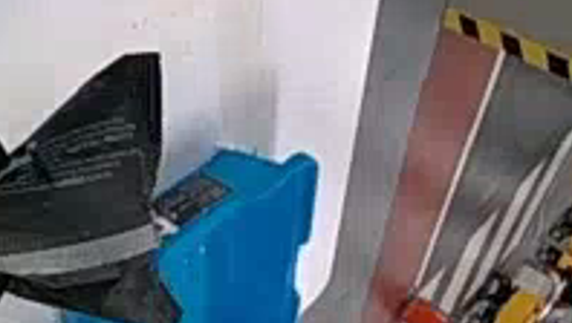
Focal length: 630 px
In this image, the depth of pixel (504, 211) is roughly 588 cm.
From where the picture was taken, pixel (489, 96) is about 381 cm away.
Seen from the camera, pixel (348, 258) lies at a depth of 334 cm.
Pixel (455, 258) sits 533 cm from the camera.
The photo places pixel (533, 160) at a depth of 570 cm.
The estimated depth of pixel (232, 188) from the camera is 47 cm.
